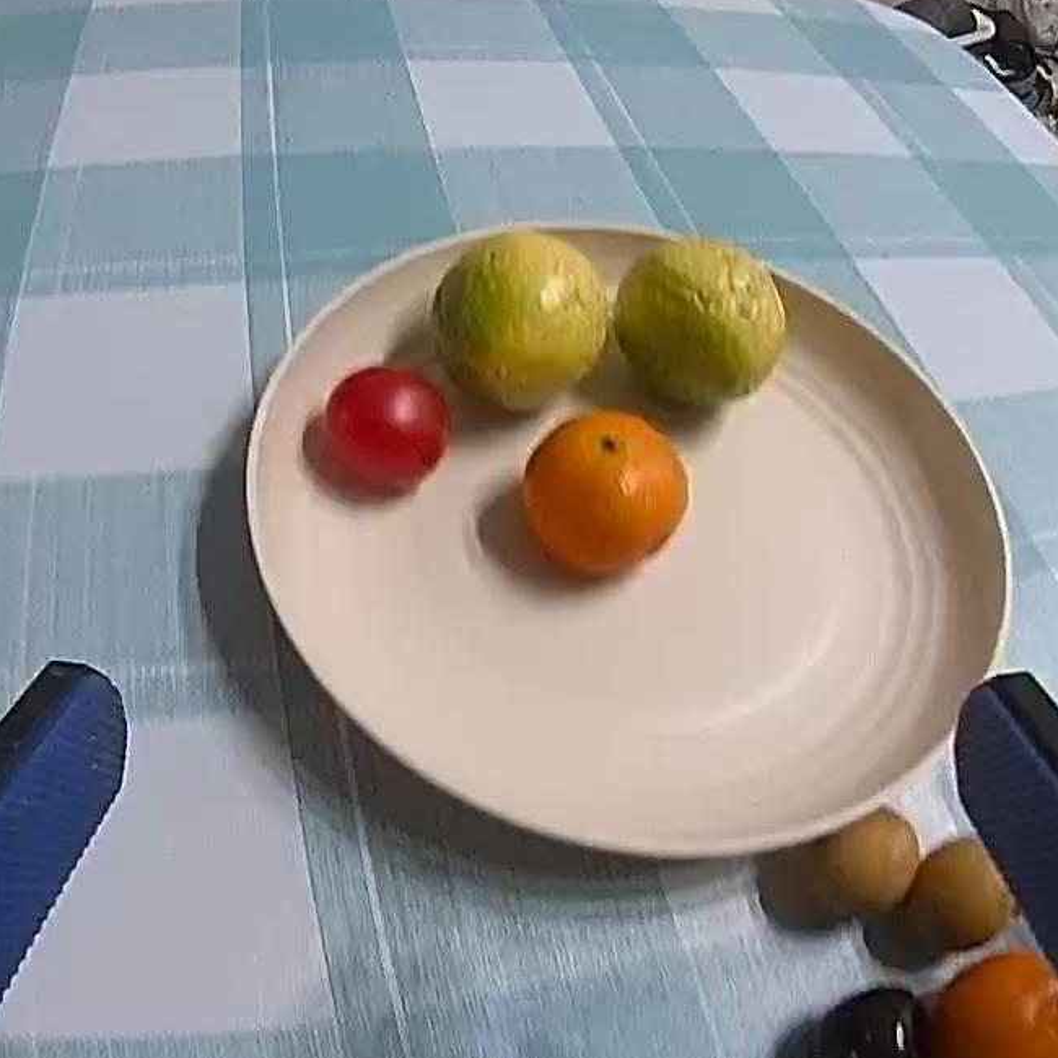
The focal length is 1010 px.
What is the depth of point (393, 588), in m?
0.237
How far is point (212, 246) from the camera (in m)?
0.322
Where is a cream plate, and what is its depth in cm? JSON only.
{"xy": [733, 697], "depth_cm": 23.0}
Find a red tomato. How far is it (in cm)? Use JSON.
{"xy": [381, 417], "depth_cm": 24.2}
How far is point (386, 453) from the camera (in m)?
0.242
